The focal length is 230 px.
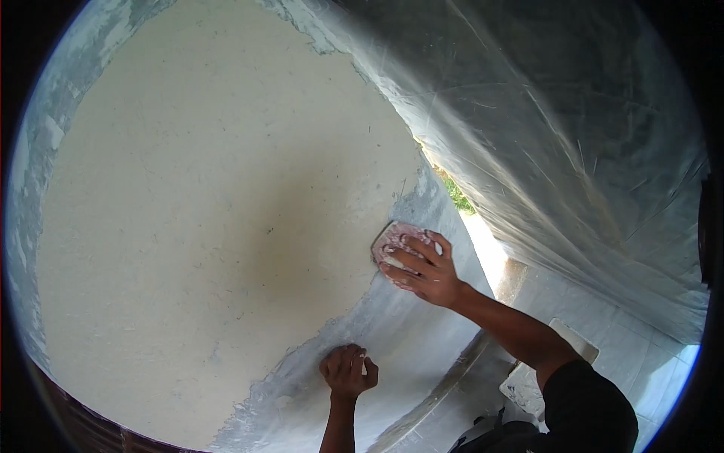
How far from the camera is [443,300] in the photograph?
1.137 feet

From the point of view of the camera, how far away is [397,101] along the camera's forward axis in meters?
0.423

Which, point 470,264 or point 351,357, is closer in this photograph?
point 351,357

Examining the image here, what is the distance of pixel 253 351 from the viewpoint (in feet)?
0.975

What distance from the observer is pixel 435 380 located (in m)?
0.797

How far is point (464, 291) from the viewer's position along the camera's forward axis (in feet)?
1.192

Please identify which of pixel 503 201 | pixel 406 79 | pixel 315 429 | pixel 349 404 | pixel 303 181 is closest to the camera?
pixel 303 181

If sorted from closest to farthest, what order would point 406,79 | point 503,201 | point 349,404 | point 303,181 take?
point 303,181 < point 406,79 < point 349,404 < point 503,201

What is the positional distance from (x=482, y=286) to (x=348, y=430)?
0.577 meters

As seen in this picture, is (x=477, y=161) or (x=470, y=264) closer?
(x=477, y=161)

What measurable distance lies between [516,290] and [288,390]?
54.55 inches

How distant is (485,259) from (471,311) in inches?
52.29

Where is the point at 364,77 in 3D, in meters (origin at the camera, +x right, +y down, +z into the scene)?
(0.004, -0.205, 0.259)

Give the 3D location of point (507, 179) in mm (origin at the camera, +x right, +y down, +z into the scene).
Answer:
(361, -130, 479)

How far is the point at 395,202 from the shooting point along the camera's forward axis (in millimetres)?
354

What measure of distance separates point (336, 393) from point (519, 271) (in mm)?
1350

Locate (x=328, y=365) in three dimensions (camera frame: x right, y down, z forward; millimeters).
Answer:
(-58, 234, 356)

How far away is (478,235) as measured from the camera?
1.626 metres

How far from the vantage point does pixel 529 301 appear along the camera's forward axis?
1.101 metres

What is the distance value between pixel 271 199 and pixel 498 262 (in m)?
1.553

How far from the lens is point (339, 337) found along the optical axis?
1.257ft

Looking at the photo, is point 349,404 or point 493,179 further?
point 493,179

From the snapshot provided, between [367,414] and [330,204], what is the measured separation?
0.690 metres
